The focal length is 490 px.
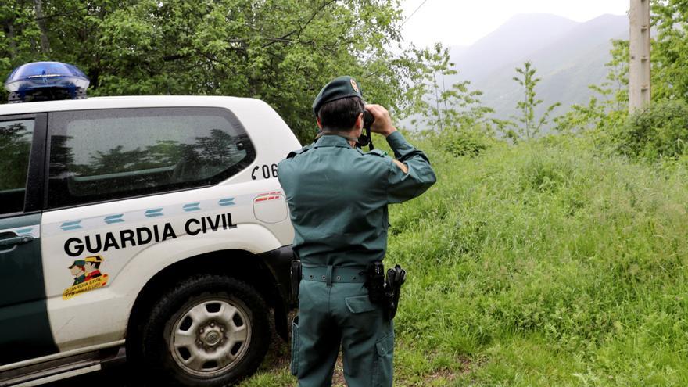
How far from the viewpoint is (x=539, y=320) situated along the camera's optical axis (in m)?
3.49

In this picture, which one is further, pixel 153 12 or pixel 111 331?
pixel 153 12

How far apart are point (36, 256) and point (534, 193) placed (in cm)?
474

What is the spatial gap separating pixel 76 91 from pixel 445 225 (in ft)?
11.6

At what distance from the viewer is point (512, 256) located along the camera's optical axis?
14.0 feet

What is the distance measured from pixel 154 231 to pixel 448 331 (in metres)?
2.17

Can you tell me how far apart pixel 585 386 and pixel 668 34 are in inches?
473

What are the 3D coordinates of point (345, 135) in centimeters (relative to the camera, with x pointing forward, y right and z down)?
(208, 0, -25)

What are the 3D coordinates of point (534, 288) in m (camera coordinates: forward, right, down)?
(3.70, 1.44, 0.72)

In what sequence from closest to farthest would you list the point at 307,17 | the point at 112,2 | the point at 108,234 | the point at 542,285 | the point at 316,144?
the point at 316,144 → the point at 108,234 → the point at 542,285 → the point at 112,2 → the point at 307,17

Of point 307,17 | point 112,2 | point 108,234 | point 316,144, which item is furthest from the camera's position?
point 307,17

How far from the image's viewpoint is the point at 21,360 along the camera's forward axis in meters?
2.65

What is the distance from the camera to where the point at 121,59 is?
8141 millimetres

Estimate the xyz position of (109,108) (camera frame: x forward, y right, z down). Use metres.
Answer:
(3.00, -1.44, -0.52)

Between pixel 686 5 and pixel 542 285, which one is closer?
pixel 542 285

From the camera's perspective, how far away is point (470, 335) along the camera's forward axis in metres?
3.53

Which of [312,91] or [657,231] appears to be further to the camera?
[312,91]

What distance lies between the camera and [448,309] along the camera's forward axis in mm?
3814

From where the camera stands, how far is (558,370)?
3010 mm

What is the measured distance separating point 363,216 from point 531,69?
9.20 m

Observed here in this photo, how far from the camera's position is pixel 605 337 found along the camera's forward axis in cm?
320

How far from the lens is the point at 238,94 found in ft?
30.2

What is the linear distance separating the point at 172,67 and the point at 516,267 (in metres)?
7.19
